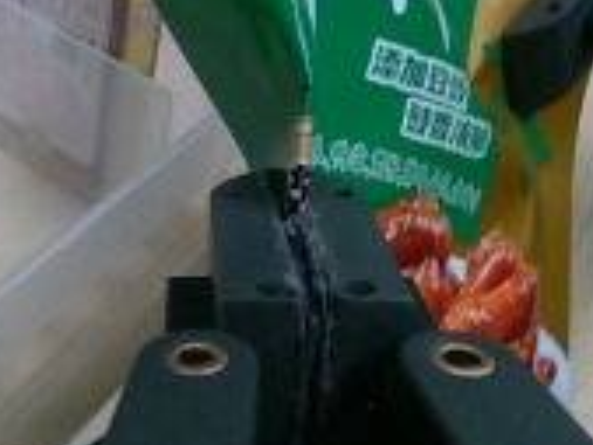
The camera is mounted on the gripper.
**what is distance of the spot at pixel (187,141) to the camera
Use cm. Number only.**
23.3

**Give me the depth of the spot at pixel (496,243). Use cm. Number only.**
16.3

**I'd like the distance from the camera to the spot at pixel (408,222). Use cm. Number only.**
14.2

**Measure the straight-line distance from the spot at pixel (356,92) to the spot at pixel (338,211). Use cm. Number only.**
4.1

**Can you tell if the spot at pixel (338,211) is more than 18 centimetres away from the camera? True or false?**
false

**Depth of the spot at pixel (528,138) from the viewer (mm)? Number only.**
173

